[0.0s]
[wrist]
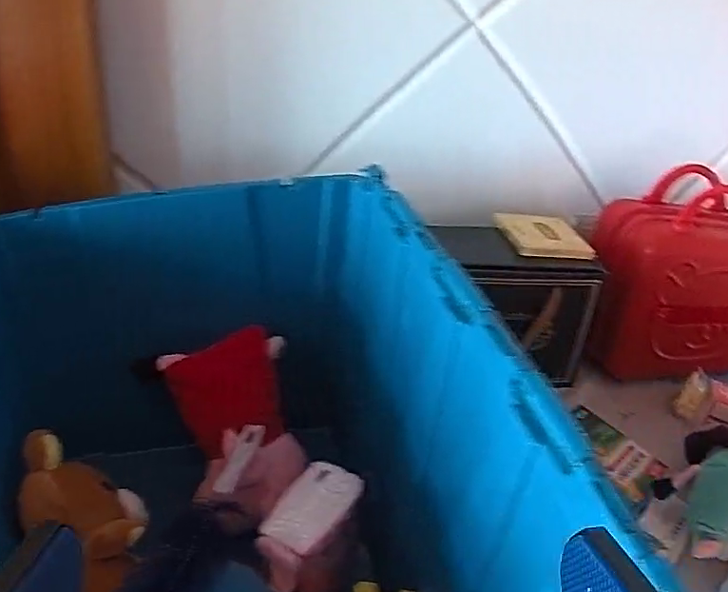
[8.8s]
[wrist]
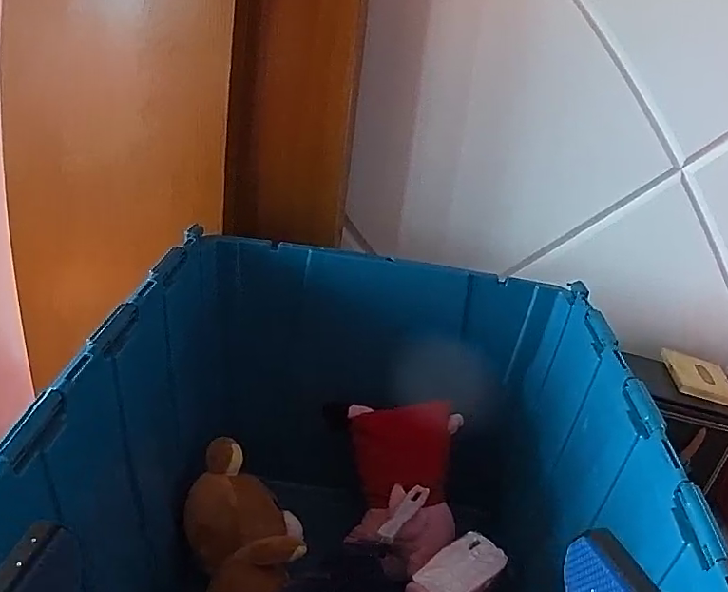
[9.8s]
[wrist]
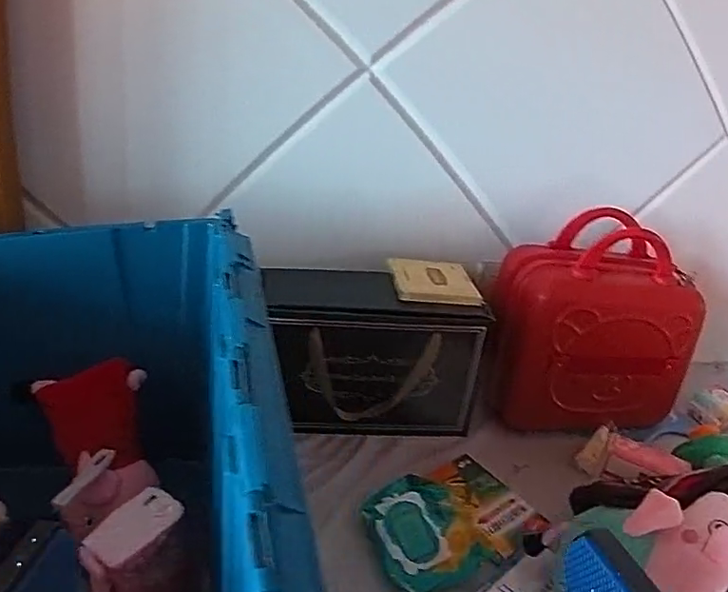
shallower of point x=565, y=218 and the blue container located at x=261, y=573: the blue container located at x=261, y=573
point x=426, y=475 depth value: 65.5 cm
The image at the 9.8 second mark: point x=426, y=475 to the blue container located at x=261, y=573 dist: 47.7 cm
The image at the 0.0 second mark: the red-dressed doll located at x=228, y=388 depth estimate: 51.7 cm
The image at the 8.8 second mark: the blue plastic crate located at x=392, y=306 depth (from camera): 59.3 cm
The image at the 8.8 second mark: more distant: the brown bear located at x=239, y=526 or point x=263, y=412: point x=263, y=412
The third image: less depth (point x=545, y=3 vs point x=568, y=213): point x=545, y=3
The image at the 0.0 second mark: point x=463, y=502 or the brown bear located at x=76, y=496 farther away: the brown bear located at x=76, y=496
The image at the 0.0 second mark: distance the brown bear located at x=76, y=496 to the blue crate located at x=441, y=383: 30.7 cm
